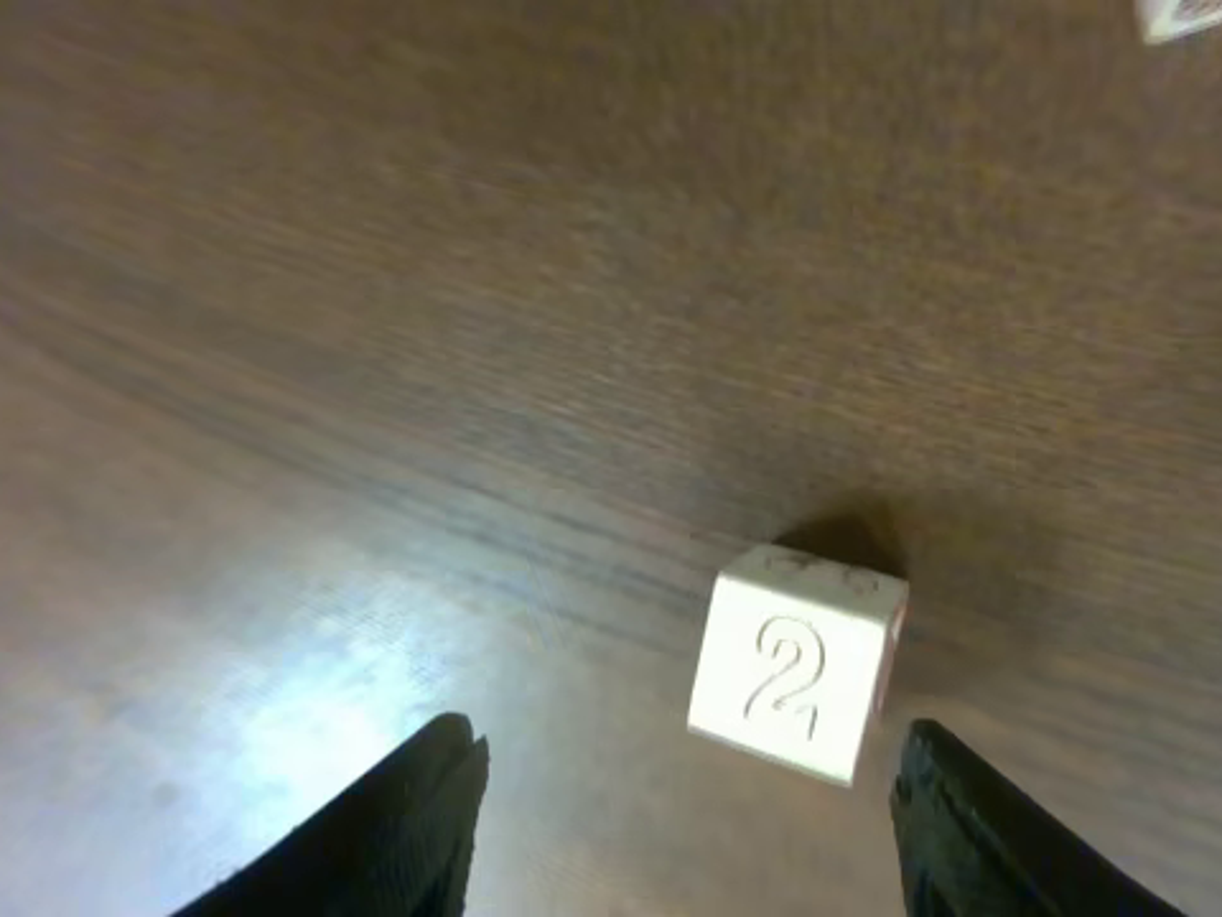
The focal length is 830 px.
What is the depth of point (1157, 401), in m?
0.144
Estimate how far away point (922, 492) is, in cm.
16.0
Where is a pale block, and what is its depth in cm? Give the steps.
Location: (805, 615)
Opposite edges: (707, 637), (884, 684)
Apparent span = √((884 − 707)² + (684 − 637)²) = 183 px
Actual span ≈ 3.1 cm
Depth = focal length × actual span ÷ apparent span = 830 × 3.1 ÷ 183 = 14.1 cm
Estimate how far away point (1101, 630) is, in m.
0.150
